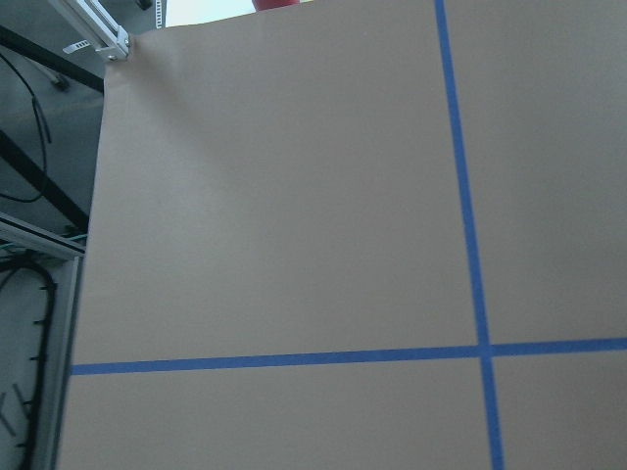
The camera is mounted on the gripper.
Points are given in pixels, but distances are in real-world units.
- est. distance the spot at pixel (498,390) to the spot at pixel (624,280): 14.0 centimeters.
- shallower of the spot at pixel (248,33) and the spot at pixel (602,129): The spot at pixel (602,129).
- farther from camera (the spot at pixel (624,280) vs the spot at pixel (107,332)): The spot at pixel (107,332).
- nearer of the spot at pixel (365,216) and the spot at pixel (498,390): The spot at pixel (498,390).
- the spot at pixel (500,358) camera range: 38.3 centimeters.
- distance between the spot at pixel (500,358) and the spot at pixel (107,332): 37.4 centimeters.
- the spot at pixel (365,216) → the spot at pixel (248,33) length: 26.1 centimeters.
